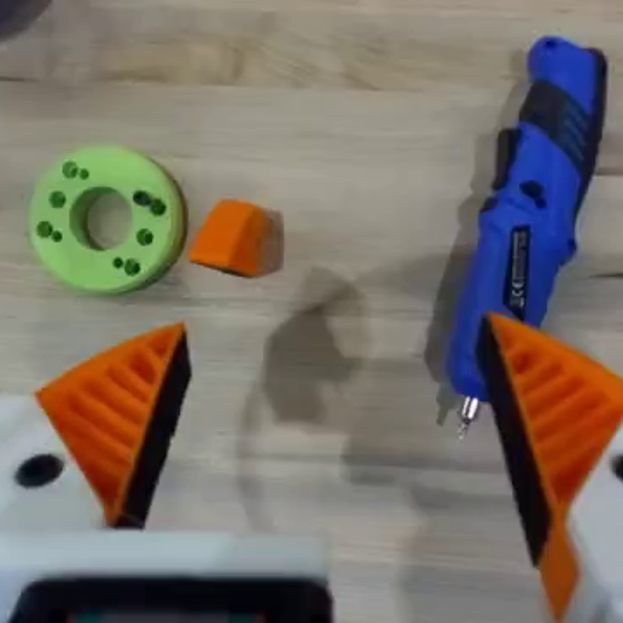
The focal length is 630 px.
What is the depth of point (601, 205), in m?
0.37
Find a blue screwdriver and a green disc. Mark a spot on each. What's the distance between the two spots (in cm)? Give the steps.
Blue screwdriver: at (547, 147), depth ~ 33.9 cm
Green disc: at (94, 172), depth ~ 37.3 cm
Gap in the image plane ~ 25.5 cm
Depth gap = 37.3 - 33.9 = 3.4 cm
Distance = sqrt(gap in the image plane**2 + depth gap**2) = sqrt(25.5**2 + 3.4**2) = 25.7 cm
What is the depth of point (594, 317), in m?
0.37
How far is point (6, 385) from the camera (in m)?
0.40
